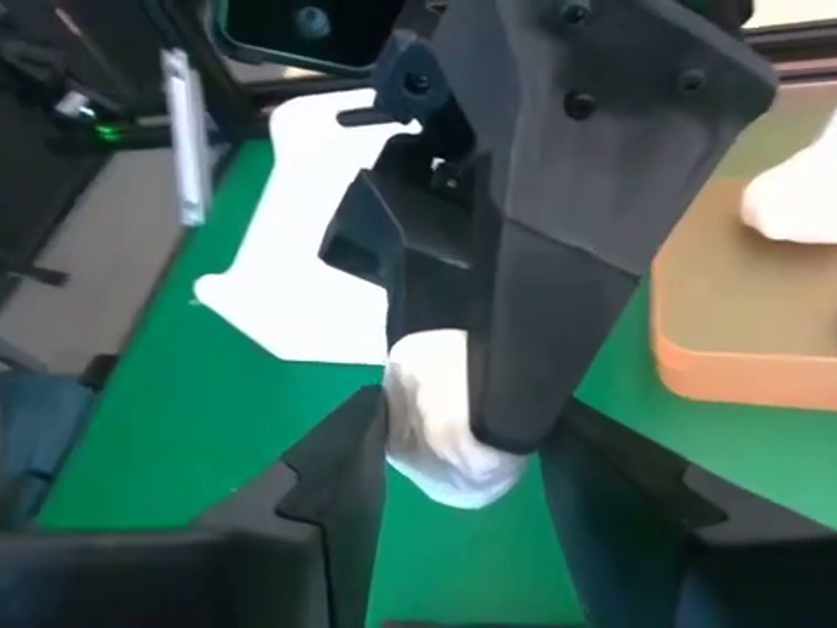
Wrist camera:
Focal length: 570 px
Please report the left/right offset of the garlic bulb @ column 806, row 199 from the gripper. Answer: 21.6 cm right
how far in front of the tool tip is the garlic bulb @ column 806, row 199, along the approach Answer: roughly 23.0 cm
